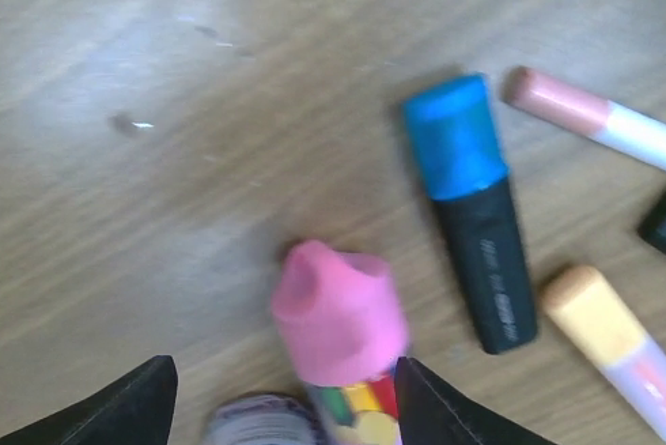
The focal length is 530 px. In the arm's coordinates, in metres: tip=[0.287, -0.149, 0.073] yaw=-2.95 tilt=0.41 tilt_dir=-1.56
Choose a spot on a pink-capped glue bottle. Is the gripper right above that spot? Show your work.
Pink-capped glue bottle: pixel (337, 313)
Where the gripper would land: (280, 318)
Error right in the image ≈ 0.017 m
Error up in the image ≈ 0.006 m
Image right, in the arm's axes = (cos(yaw), sin(yaw)) = (cos(-2.95), sin(-2.95)) = (-0.982, -0.190)
Image up, in the arm's axes = (-sin(yaw), cos(yaw)) = (0.190, -0.982)
Move = error right * image right + error up * image up = 0.017 * (-0.982, -0.190) + 0.006 * (0.190, -0.982) = (-0.016, -0.009) m
Goal = tip + move = (0.287, -0.149) + (-0.016, -0.009) = (0.271, -0.158) m
Length of the move = sqrt((-0.016)^2 + (-0.009)^2) = 0.018 m
Lined up (within 0.02 m)? 0.018 < 0.02, so yes
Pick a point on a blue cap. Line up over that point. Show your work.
Blue cap: pixel (449, 123)
Where the gripper would land: (280, 318)
Error right in the image ≈ 0.053 m
Error up in the image ≈ 0.059 m
Image right, in the arm's axes = (cos(yaw), sin(yaw)) = (cos(-2.95), sin(-2.95)) = (-0.982, -0.190)
Image up, in the arm's axes = (-sin(yaw), cos(yaw)) = (0.190, -0.982)
Move = error right * image right + error up * image up = 0.053 * (-0.982, -0.190) + 0.059 * (0.190, -0.982) = (-0.041, -0.068) m
Goal = tip + move = (0.287, -0.149) + (-0.041, -0.068) = (0.246, -0.217) m
Length of the move = sqrt((-0.041)^2 + (-0.068)^2) = 0.079 m
Lined up to begin with (within 0.02 m)? 0.079 >= 0.02, so no
